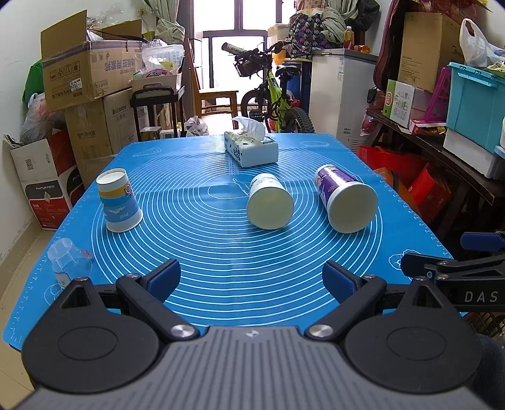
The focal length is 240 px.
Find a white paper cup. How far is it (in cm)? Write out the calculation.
Pixel: (270, 203)
Edge pixels: (248, 198), (294, 206)
Size in pixels = √((294 − 248)² + (206 − 198)²) = 47 px
Real size ≈ 6.4 cm
Depth = focal length × real size ÷ size in pixels = 240 × 6.4 ÷ 47 = 32.7 cm
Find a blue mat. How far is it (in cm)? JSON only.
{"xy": [221, 252], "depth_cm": 30.2}
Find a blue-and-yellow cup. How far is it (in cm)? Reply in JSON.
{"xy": [119, 202], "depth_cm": 30.9}
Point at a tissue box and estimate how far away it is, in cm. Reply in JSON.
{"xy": [251, 148], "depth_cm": 48.7}
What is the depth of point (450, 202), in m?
0.702
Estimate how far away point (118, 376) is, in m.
0.037
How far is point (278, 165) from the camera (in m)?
0.523
